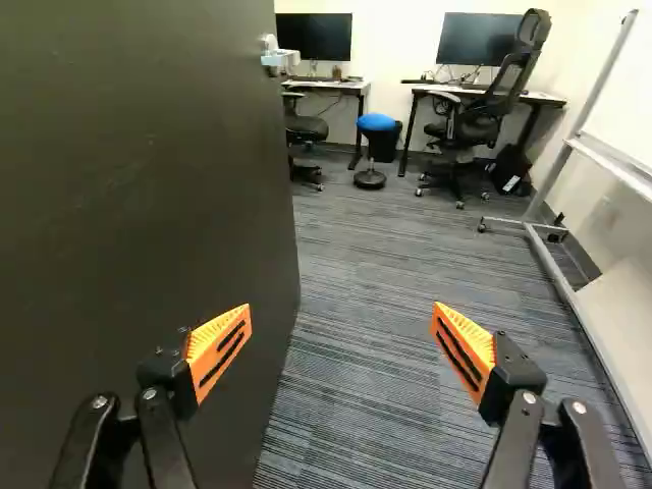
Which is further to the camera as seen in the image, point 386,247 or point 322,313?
point 386,247

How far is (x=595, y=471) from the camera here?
73 millimetres

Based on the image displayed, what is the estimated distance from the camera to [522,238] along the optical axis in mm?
1751

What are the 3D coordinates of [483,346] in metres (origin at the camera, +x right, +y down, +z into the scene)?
(0.080, 0.049, 0.128)

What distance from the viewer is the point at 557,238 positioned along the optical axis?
172.2 cm

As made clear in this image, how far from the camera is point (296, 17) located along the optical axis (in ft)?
7.304

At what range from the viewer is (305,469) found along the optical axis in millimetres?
774

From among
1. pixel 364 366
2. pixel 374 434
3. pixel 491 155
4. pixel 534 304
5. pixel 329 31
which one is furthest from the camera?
pixel 491 155

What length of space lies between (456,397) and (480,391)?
1.037 meters

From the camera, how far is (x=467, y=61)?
85.39 inches

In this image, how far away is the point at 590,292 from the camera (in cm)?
119.5

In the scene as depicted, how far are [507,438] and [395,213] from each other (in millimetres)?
2026

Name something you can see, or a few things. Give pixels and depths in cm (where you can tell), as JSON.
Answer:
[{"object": "wheeled stand", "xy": [552, 265], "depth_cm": 136.3}, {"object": "blue stool", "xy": [375, 122], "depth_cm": 193.8}, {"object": "office chair", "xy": [480, 113], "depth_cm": 173.8}, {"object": "silver door handle", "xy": [280, 56]}, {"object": "dark door", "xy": [143, 204]}]

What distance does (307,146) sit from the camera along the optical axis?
2.065 metres

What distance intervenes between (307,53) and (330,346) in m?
2.797

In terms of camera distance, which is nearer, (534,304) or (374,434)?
(374,434)

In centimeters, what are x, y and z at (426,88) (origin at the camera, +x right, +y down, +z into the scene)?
(82.7, -150.3, 216.3)

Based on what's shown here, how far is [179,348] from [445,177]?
2.816 metres
